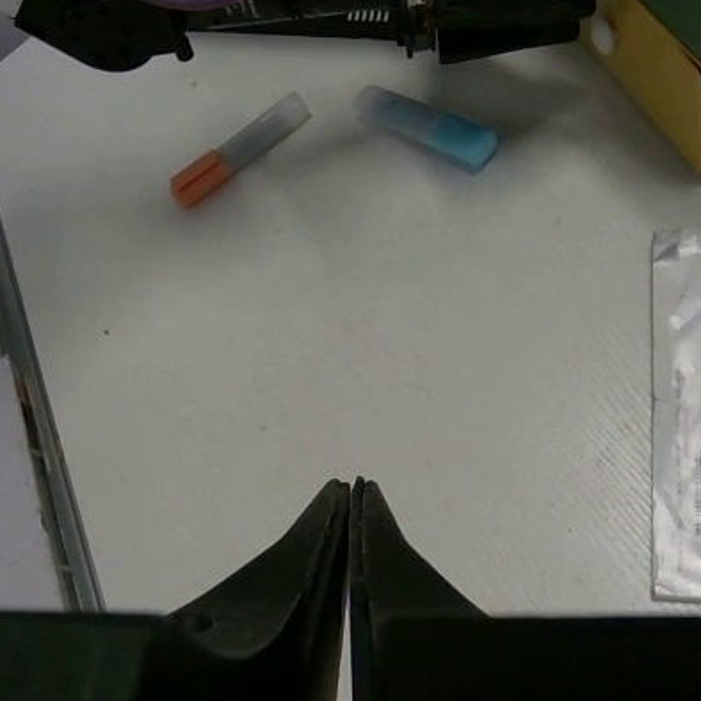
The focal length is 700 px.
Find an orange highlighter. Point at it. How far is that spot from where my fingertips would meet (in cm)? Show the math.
Where the fingertips would meet: pixel (351, 499), depth ≈ 14.9 cm
Orange highlighter: pixel (276, 125), depth ≈ 50.1 cm
Forward = object depth - fingertip depth = 50.1 - 14.9 = 35.2 cm
Right of the fingertips ≈ -6.9 cm
Down from the fingertips ≈ -23.0 cm
Straight-line distance = sqrt(forward^2 + right^2 + down^2) = sqrt(35.2^2 + (-6.9)^2 + (-23.0)^2) = 42.6 cm
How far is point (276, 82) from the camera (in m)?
0.536
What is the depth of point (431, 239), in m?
0.422
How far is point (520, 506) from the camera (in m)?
0.340
